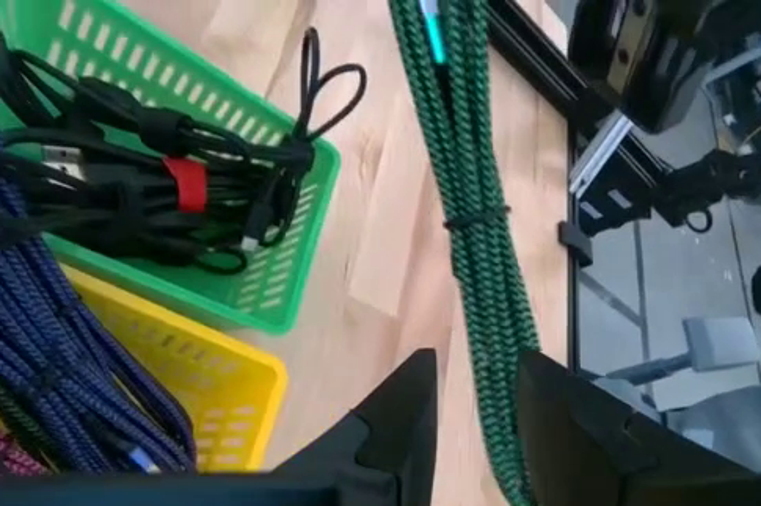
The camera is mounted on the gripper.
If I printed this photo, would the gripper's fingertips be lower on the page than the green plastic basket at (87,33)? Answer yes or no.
Yes.
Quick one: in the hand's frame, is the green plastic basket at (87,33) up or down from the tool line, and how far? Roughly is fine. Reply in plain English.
Target offset 3 in up.
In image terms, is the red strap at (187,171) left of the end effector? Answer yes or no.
yes
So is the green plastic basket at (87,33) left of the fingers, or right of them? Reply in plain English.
Left.
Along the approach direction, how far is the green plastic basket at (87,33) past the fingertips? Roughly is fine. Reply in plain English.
Approx. 6 in.
